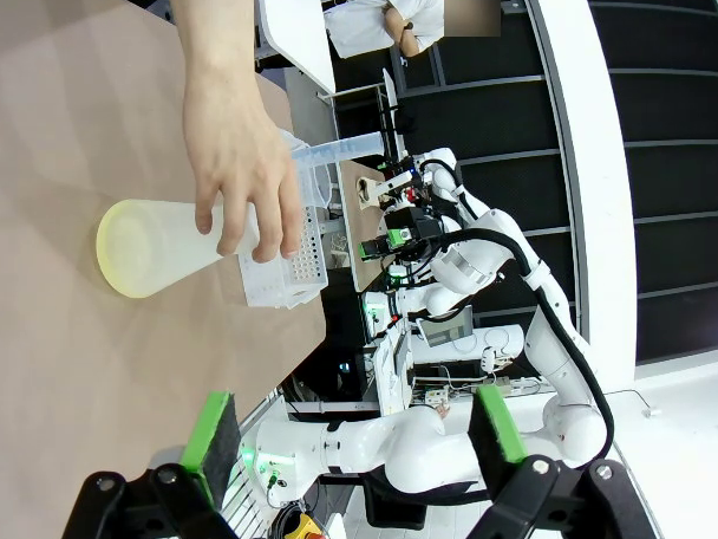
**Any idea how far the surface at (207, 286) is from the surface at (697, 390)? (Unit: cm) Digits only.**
516.7

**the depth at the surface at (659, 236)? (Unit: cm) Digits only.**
387.1

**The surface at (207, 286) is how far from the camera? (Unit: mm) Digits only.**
558

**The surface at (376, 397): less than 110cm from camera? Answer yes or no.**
no

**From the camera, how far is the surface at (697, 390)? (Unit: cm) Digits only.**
356.5

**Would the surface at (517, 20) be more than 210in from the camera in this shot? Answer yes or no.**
no

